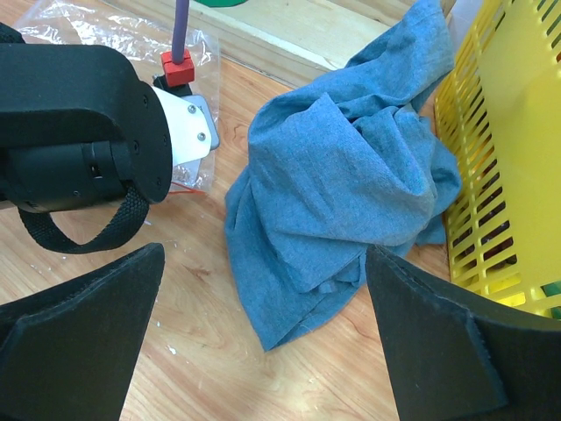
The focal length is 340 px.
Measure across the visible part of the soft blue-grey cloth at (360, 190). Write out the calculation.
Physical size ≈ 17.6 cm
Endpoints: (294, 91), (404, 255)
Apparent size = sqrt((404 - 294)^2 + (255 - 91)^2) = 197 px
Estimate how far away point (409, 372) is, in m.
0.10
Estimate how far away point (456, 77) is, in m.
0.41
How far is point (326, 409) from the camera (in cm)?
28.2
